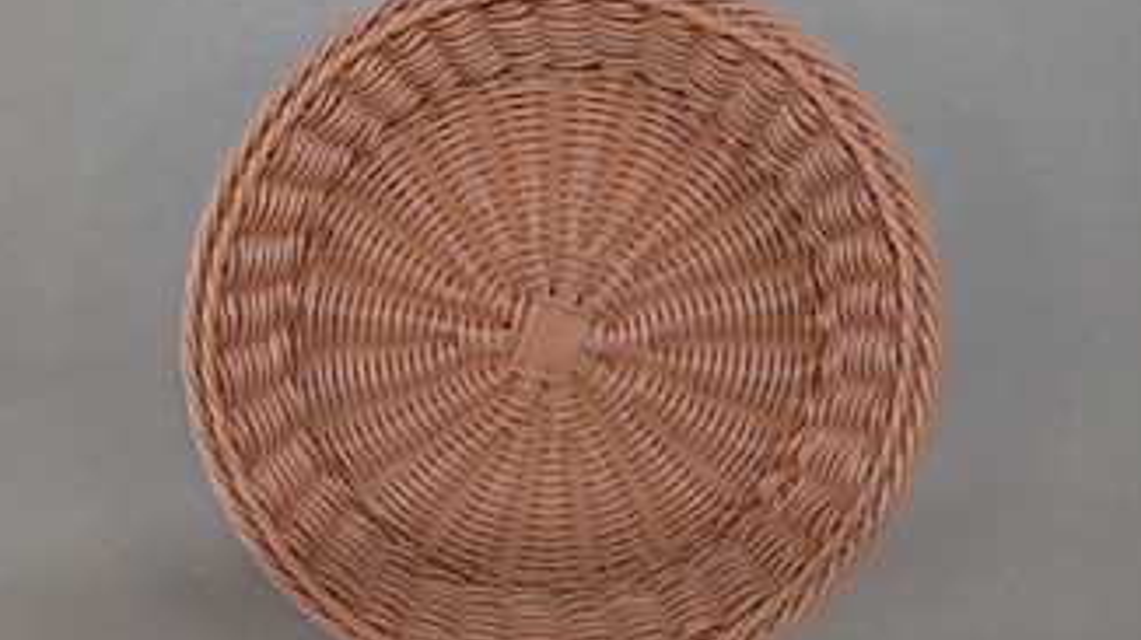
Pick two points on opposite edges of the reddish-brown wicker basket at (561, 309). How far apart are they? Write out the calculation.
Physical size ≈ 28.9 cm
Opposite edges: (187, 328), (939, 328)
Apparent size = 939 - 187 = 752 px
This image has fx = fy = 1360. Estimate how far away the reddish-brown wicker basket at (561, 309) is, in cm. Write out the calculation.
Depth = focal length × physical size / apparent size = 1360 × 28.9 / 752 = 52.3 cm
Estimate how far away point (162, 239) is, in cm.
58.3
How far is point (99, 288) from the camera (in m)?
0.59
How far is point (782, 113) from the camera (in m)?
0.52
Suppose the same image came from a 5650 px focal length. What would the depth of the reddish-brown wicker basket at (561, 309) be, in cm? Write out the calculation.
Depth = focal length × physical size / apparent size = 5650 × 28.9 / 752 = 217.1 cm
